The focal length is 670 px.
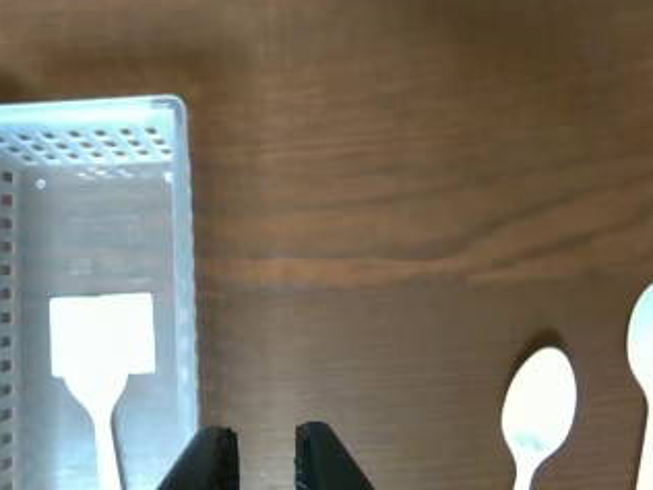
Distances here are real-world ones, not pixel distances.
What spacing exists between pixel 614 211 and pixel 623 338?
0.071 metres

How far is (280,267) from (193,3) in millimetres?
169

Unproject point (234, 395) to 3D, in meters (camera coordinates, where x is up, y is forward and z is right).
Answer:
(-0.086, 0.382, -0.053)

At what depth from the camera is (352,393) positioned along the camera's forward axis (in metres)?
0.386

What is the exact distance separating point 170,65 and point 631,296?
0.298m

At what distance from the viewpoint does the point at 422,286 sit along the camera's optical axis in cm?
39.2

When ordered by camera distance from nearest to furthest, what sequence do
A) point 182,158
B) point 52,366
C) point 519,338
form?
point 182,158 → point 52,366 → point 519,338

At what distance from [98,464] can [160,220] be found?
142mm

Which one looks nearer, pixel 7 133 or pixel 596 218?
pixel 7 133

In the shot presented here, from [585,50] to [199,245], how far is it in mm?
254

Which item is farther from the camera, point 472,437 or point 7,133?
point 472,437

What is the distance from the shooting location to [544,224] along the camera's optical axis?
0.399 meters

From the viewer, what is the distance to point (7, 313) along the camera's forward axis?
0.362 meters

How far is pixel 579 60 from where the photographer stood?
0.407 metres

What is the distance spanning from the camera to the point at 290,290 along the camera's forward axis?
38.8 centimetres

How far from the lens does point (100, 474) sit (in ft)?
1.197

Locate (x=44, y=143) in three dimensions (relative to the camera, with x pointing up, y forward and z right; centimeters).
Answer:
(5.3, 33.8, -14.8)

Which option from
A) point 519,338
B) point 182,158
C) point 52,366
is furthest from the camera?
point 519,338

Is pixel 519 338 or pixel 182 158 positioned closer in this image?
pixel 182 158

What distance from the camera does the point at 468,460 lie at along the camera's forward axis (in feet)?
1.267

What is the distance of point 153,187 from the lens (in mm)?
386

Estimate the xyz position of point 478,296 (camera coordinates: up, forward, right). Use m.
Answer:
(-0.029, 0.394, 0.085)
